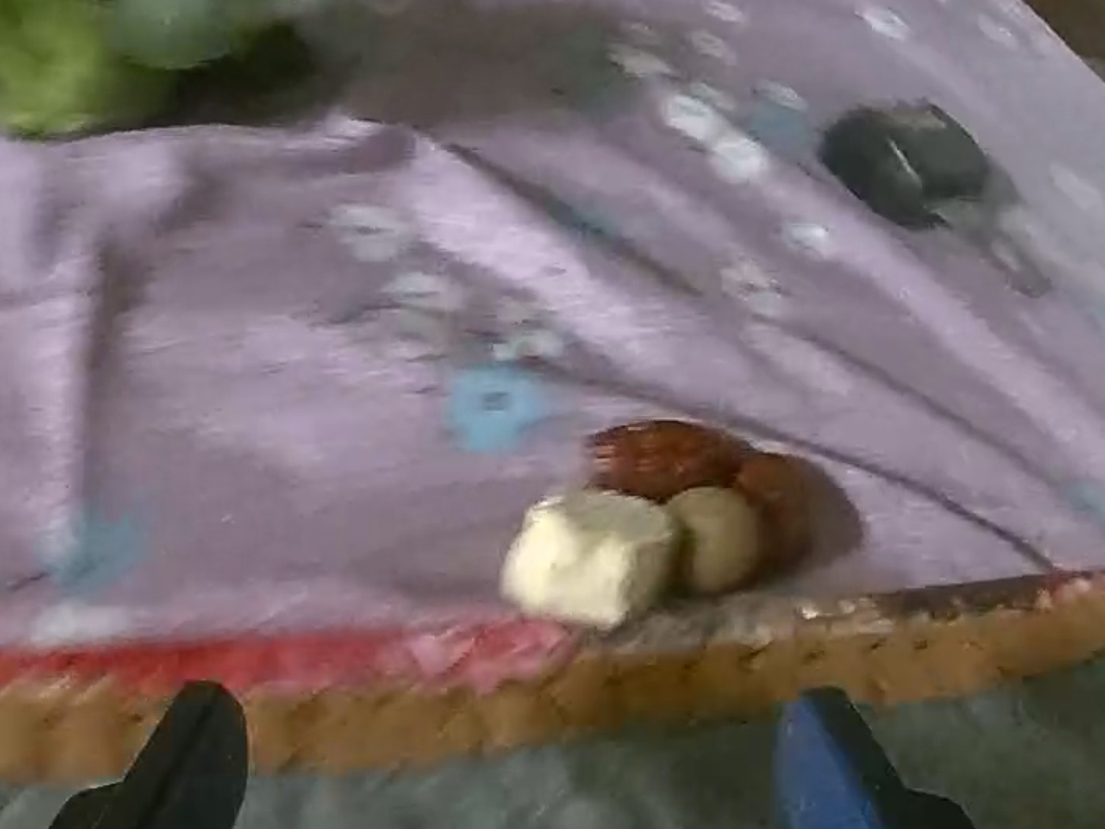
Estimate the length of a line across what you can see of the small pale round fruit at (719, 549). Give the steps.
True span ~ 2.1 cm
Opposite edges: (709, 487), (727, 590)
Span in pixels = sqrt((727 - 709)**2 + (590 - 487)**2) = 105 px
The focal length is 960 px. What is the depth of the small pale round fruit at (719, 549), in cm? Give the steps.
Distance = focal length * true span / span in pixels = 960 * 2.1 / 105 = 19.2 cm
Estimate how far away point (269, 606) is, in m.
0.176
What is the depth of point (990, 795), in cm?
17.2
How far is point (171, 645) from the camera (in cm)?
16.5
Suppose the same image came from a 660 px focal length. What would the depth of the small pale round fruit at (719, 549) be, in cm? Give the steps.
Distance = focal length * true span / span in pixels = 660 * 2.1 / 105 = 13.2 cm
